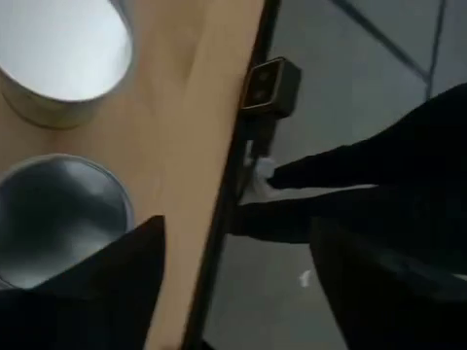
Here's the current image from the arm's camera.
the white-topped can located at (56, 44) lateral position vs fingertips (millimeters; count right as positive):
-82
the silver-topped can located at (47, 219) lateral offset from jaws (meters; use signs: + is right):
-0.084
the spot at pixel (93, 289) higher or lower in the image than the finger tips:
lower
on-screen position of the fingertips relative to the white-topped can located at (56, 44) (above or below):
below
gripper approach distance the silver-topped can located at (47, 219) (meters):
0.026
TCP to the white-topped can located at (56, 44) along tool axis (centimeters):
5.7
